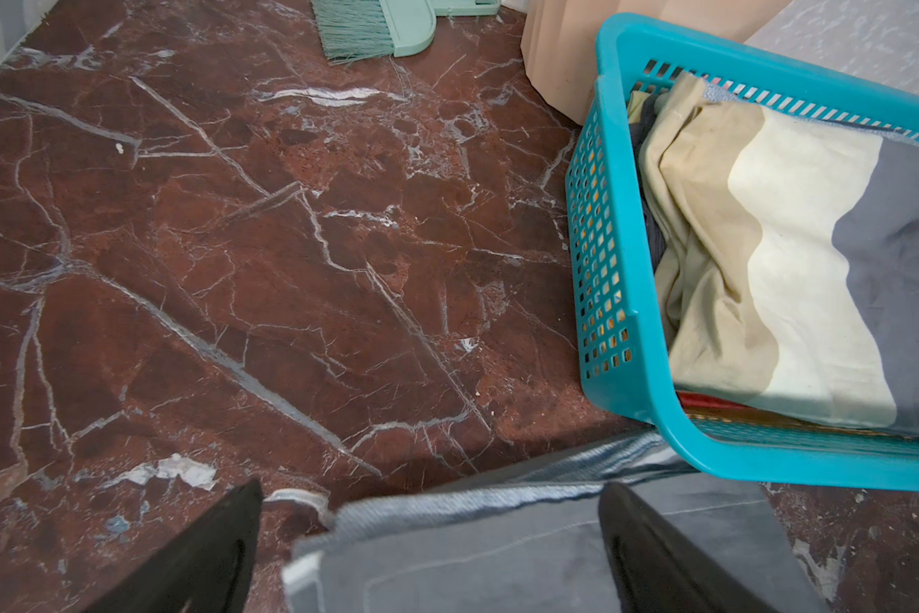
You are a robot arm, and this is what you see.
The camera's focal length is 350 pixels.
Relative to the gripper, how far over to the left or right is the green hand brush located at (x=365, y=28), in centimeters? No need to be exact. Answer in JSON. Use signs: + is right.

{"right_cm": -6}

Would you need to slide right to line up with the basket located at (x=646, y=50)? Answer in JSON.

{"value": true}

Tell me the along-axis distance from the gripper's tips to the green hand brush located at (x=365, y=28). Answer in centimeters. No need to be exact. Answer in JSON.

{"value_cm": 32}

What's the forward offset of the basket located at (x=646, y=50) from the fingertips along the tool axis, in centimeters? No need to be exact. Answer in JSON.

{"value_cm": 22}

